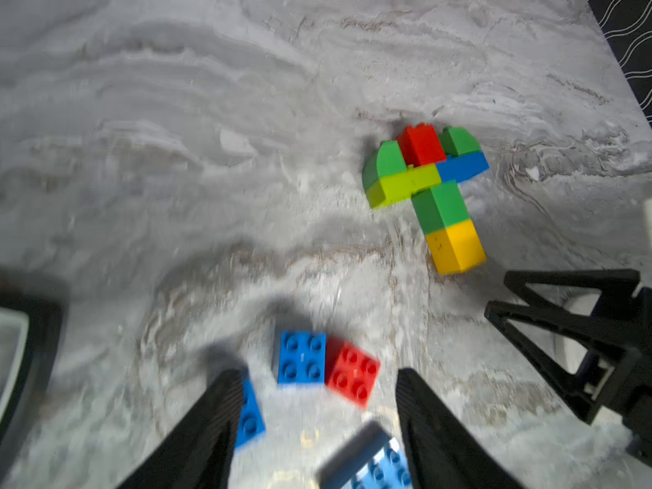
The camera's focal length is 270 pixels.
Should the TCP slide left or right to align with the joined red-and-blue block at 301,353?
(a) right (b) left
b
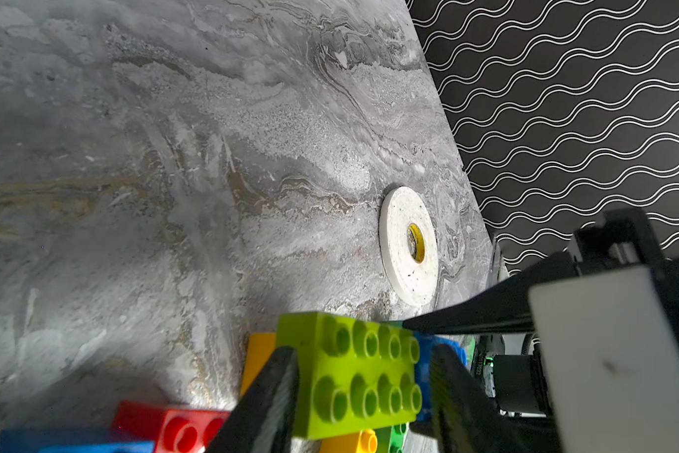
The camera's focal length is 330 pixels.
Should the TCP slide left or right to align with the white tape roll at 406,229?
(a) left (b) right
b
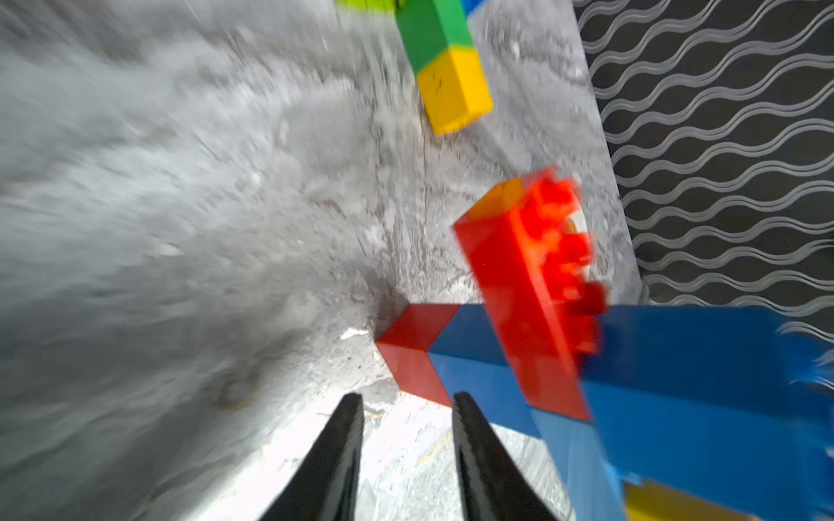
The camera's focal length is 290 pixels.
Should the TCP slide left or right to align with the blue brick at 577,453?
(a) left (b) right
b
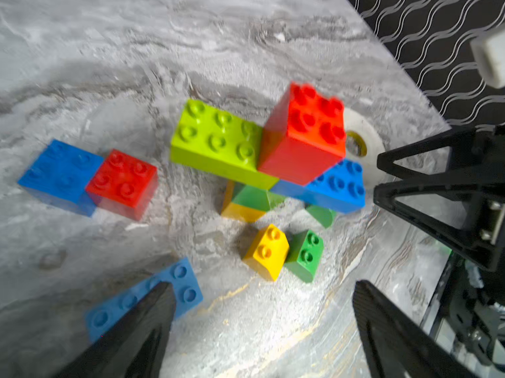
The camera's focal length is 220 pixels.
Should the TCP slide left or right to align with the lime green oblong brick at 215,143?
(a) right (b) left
b
